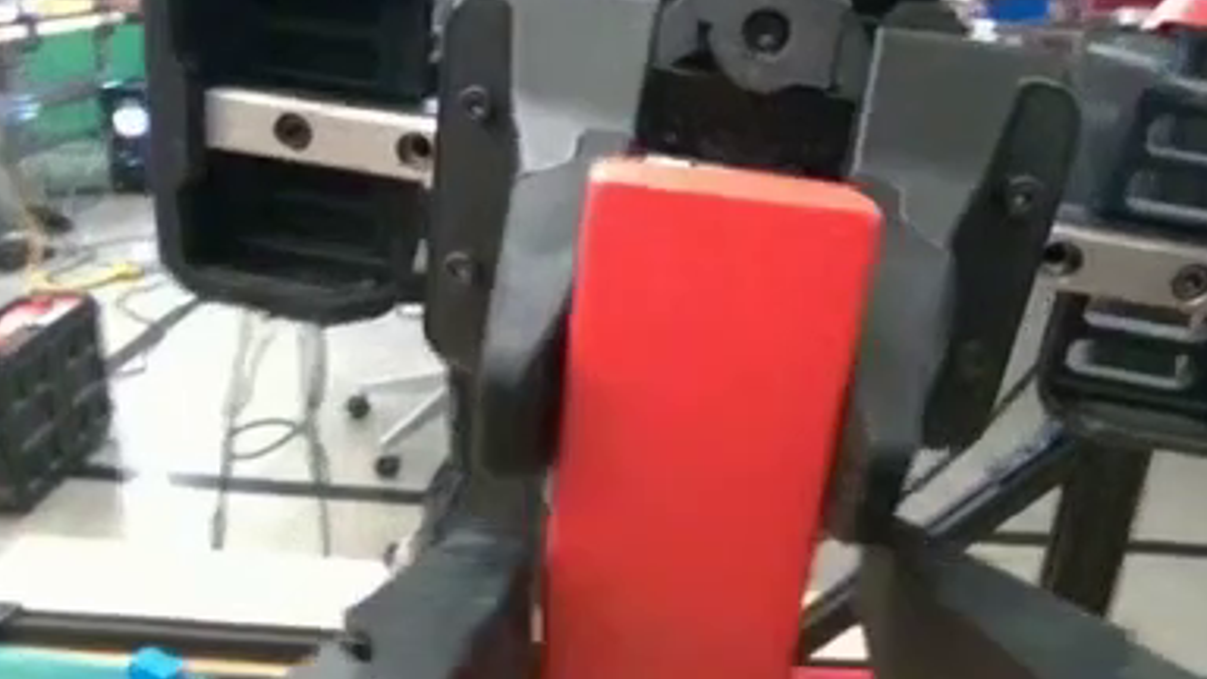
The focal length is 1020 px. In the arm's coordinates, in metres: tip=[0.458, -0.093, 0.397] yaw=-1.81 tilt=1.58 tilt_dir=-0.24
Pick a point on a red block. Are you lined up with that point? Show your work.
Red block: at (724, 268)
Where the gripper would land if lowered vertically: (724, 564)
Offset right in the image: about -0.003 m
Offset up in the image: about -0.004 m
Image right, in the arm's axes = (cos(yaw), sin(yaw)) = (cos(-1.81), sin(-1.81)) = (-0.237, -0.972)
Image up, in the arm's axes = (-sin(yaw), cos(yaw)) = (0.972, -0.237)
Move = offset right * image right + offset up * image up = -0.003 * (-0.237, -0.972) + (-0.004) * (0.972, -0.237) = (-0.003, 0.004) m
Target = tip + move = (0.458, -0.093) + (-0.003, 0.004) = (0.455, -0.089) m
Distance to move = sqrt((-0.003)^2 + 0.004^2) = 0.005 m
Lined up (within 0.02 m)? 0.005 < 0.02, so yes
